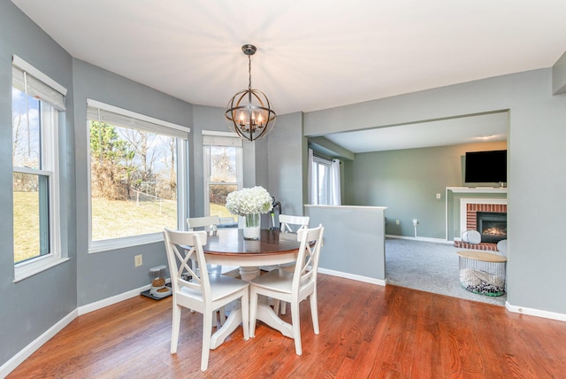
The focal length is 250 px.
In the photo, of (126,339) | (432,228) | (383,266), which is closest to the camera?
(126,339)

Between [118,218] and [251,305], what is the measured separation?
1.82 metres

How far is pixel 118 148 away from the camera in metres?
2.78

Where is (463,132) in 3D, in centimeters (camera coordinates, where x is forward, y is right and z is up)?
(466, 337, 106)

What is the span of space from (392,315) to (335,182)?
13.5 ft

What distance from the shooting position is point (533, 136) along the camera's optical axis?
246 cm

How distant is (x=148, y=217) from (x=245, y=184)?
1390mm

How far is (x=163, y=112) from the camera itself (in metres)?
3.12

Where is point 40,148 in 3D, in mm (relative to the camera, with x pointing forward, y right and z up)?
(2109, -2050, 347)

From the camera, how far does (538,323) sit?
7.57 feet

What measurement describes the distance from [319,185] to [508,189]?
3604 mm

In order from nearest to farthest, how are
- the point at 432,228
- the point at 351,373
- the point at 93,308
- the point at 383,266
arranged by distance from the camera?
the point at 351,373 → the point at 93,308 → the point at 383,266 → the point at 432,228

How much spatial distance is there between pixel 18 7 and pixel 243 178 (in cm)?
267

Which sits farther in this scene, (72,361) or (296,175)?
(296,175)

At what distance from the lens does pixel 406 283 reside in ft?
10.9

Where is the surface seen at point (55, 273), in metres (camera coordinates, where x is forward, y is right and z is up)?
(2.09, -1.90, -0.70)

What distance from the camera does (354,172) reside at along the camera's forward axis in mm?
7203

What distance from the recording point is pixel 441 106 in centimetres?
289

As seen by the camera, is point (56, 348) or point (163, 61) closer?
point (56, 348)

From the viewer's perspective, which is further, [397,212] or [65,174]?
[397,212]

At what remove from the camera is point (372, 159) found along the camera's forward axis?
22.7 feet

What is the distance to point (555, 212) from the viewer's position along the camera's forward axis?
2.38 meters

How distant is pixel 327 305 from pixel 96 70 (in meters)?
3.38
